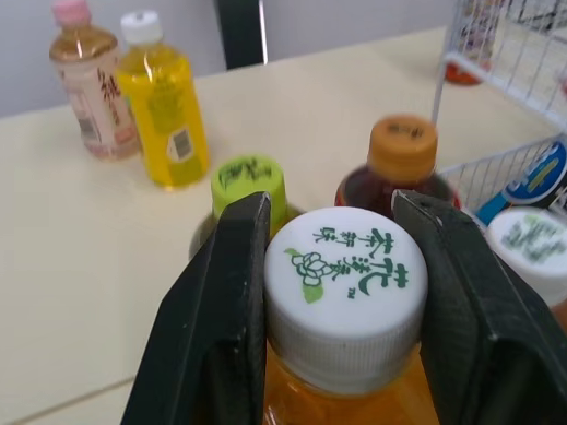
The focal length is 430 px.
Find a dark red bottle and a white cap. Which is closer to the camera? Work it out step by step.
Dark red bottle: at (401, 156), depth ≈ 18.8 cm
White cap: at (345, 272), depth ≈ 7.7 cm
Comparison: 7.7 < 18.8
Answer: white cap
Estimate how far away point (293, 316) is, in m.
0.072
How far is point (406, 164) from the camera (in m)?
0.189
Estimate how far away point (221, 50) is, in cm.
86.8
